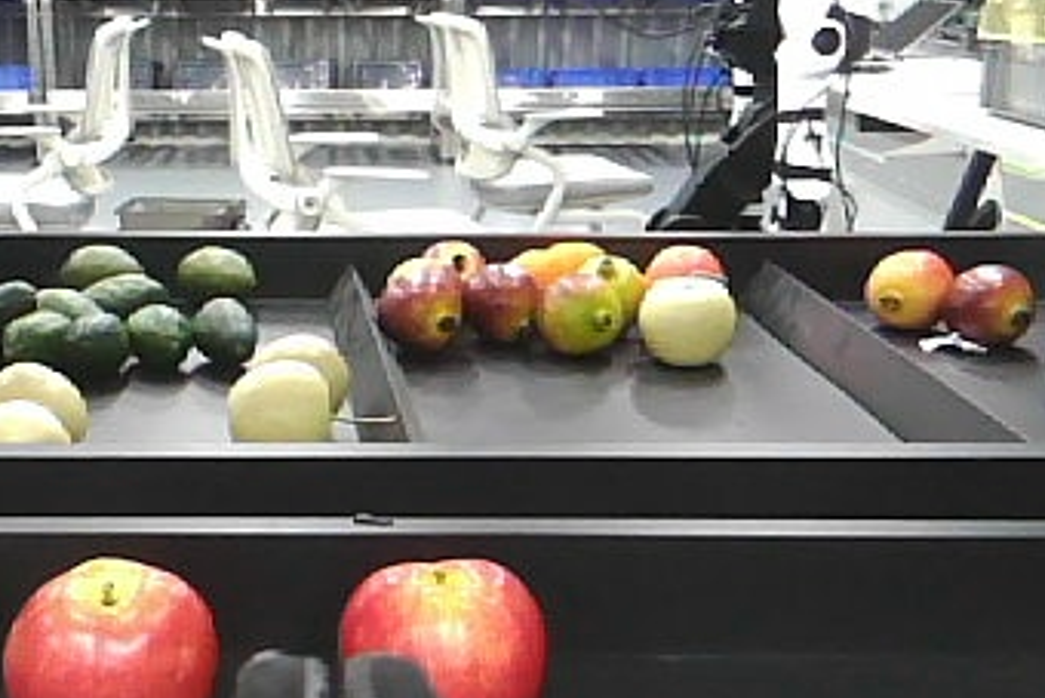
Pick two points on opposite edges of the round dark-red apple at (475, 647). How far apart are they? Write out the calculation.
True span ≈ 9.4 cm
Edges: (374, 574), (538, 693)
Apparent span = √((538 - 374)² + (693 - 574)²) = 203 px
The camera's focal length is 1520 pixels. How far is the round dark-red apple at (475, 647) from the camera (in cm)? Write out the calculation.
Depth = focal length · true span / apparent span = 1520 · 9.4 / 203 = 70.4 cm
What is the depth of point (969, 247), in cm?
155.0
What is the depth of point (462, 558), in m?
0.801
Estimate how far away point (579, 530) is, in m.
0.806
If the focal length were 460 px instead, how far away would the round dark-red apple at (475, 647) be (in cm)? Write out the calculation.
Depth = focal length · true span / apparent span = 460 · 9.4 / 203 = 21.3 cm
